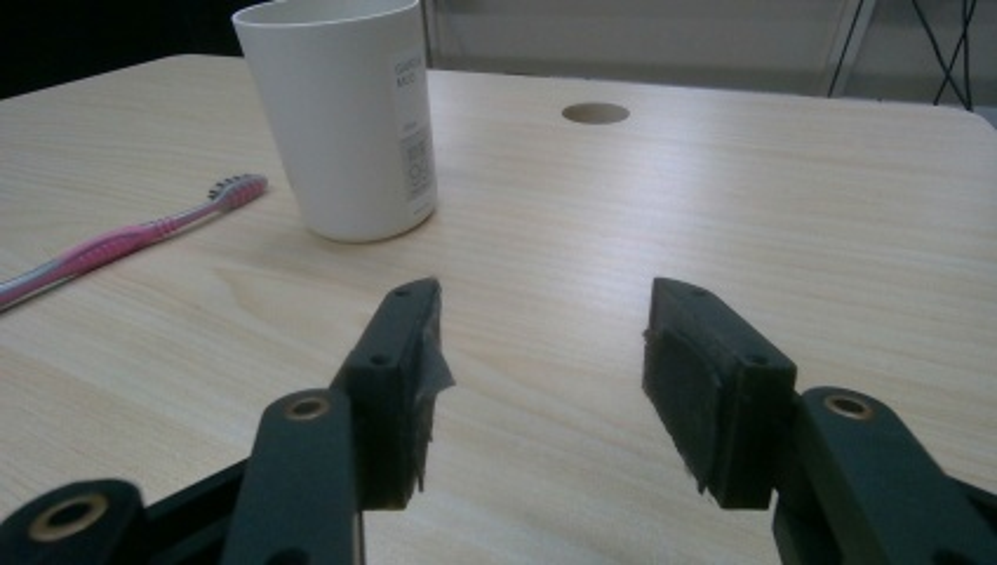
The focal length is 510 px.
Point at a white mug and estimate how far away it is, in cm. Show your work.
Pixel: (344, 114)
Endpoints: (272, 125), (429, 112)
Size in the image = sqrt((429 - 272)^2 + (125 - 112)^2) = 158 px
Actual size ≈ 6.7 cm
Distance from the camera = focal length * actual size / size in the image = 510 * 6.7 / 158 = 21.6 cm
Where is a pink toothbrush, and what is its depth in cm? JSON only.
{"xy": [125, 241], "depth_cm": 24.3}
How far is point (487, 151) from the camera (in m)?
0.32
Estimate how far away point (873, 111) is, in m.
0.35
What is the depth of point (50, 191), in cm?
31.2
